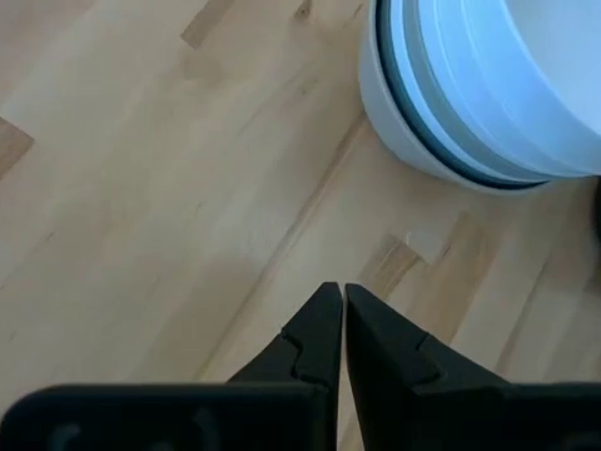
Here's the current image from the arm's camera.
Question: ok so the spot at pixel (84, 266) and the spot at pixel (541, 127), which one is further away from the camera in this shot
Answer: The spot at pixel (84, 266)

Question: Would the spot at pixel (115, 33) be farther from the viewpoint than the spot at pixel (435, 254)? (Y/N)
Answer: N

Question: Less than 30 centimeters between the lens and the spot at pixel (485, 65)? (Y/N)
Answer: Y

